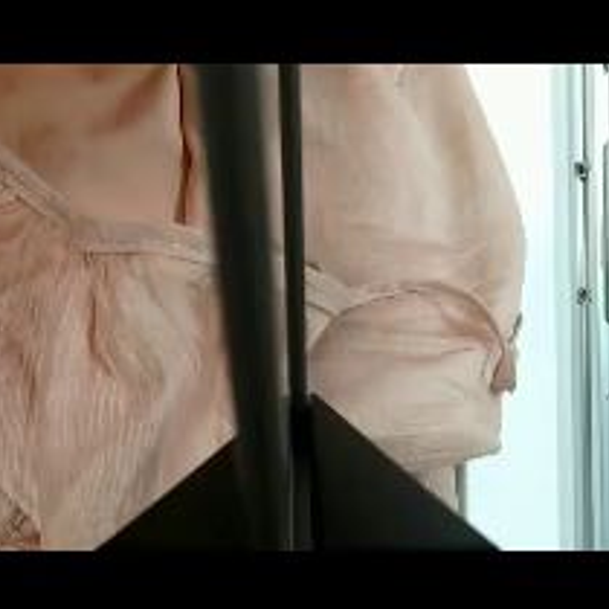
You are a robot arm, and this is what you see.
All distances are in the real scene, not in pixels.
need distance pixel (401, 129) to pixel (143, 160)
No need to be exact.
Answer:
12 centimetres
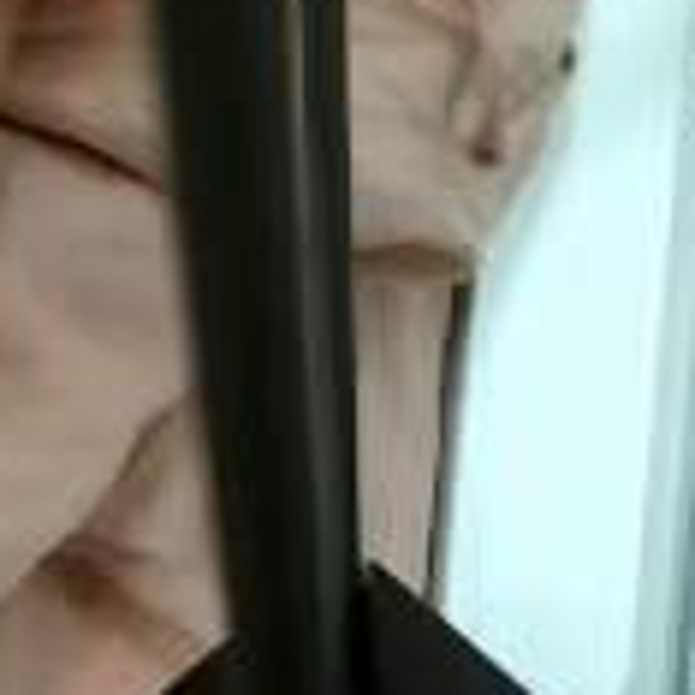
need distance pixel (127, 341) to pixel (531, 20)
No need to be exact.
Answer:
13 centimetres
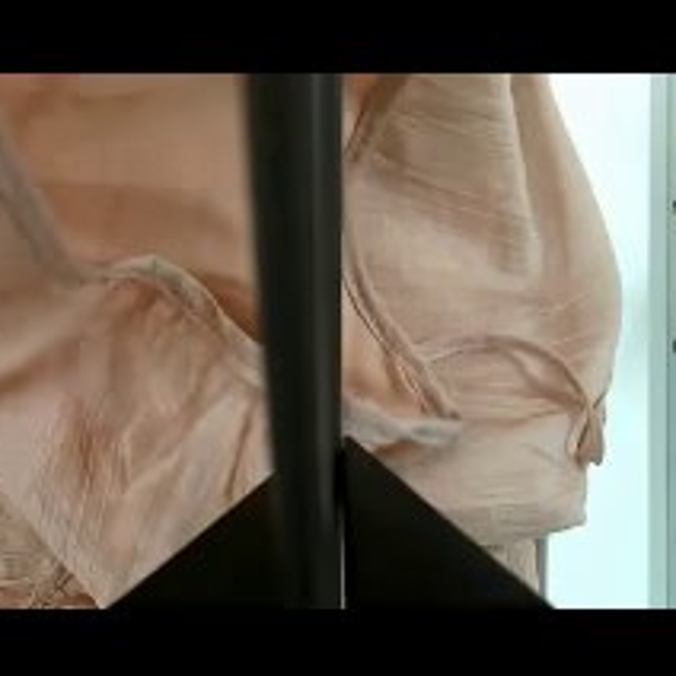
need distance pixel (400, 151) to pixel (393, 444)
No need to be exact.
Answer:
11 centimetres
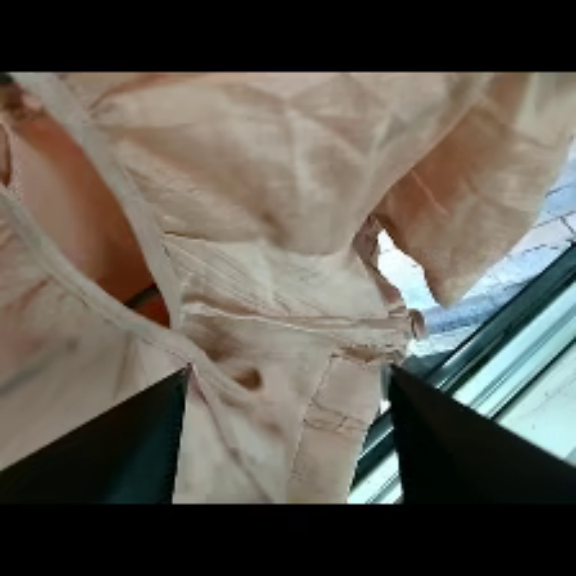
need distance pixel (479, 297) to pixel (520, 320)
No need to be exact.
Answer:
4 centimetres
